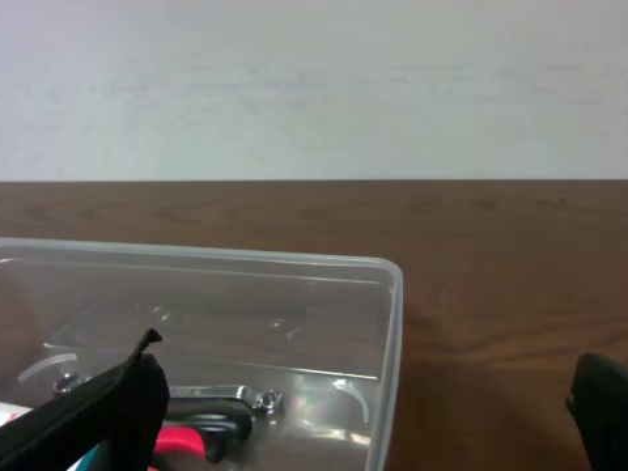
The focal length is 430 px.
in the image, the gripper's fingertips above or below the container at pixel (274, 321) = below
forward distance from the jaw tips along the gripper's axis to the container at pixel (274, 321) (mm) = 178
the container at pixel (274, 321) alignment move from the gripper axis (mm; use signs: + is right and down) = -66, 112
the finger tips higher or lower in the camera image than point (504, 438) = higher
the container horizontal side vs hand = left
